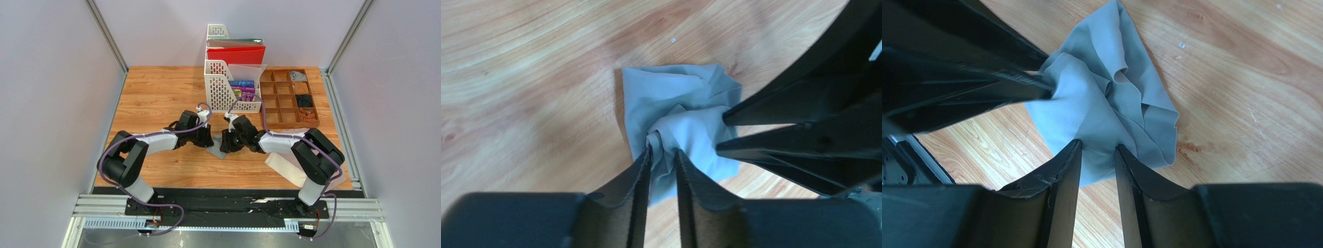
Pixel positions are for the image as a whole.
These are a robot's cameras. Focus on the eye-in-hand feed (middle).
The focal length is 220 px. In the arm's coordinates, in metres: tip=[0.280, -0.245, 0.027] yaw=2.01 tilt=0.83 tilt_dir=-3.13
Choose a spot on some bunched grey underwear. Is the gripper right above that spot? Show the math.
Bunched grey underwear: at (674, 98)
Spot straight below the gripper: (663, 154)
Offset right in the image ≈ 0.013 m
Offset up in the image ≈ 0.037 m
Image right, in the arm's axes = (cos(yaw), sin(yaw)) = (cos(2.01), sin(2.01)) = (-0.425, 0.905)
Image up, in the arm's axes = (-sin(yaw), cos(yaw)) = (-0.905, -0.425)
Move = offset right · image right + offset up · image up = 0.013 · (-0.425, 0.905) + 0.037 · (-0.905, -0.425) = (-0.039, -0.004) m
Goal = tip + move = (0.280, -0.245) + (-0.039, -0.004) = (0.241, -0.249) m
Distance to move = √((-0.039)² + (-0.004)²) = 0.039 m
Lined up (within 0.02 m)? 0.039 ≥ 0.02, so no
